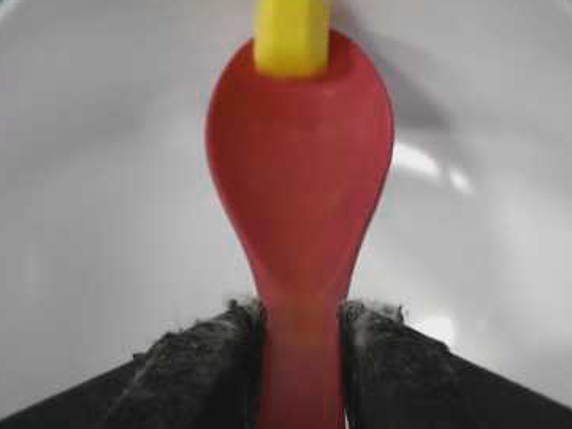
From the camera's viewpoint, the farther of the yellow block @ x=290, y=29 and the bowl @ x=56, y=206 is the bowl.
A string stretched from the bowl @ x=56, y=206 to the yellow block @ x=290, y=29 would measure 0.068 metres.
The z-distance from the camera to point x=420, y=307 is 0.235 metres.
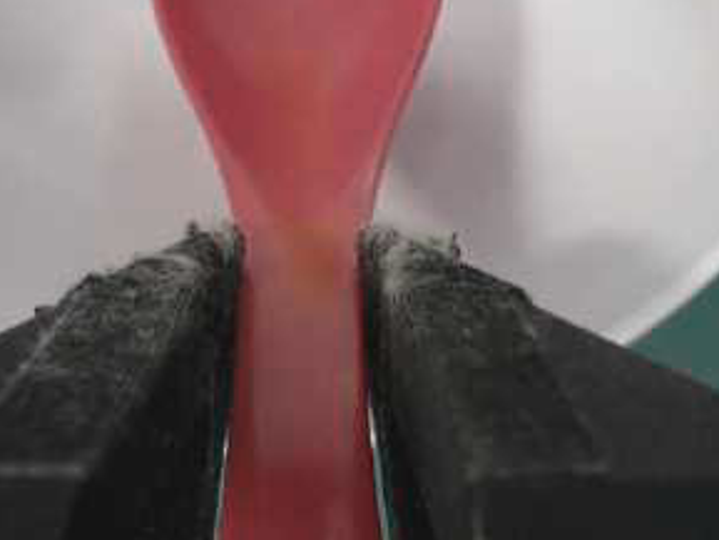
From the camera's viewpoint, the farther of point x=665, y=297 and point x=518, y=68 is point x=518, y=68.
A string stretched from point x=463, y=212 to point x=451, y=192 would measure 0.004 metres.
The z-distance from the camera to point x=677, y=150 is 0.188 metres.
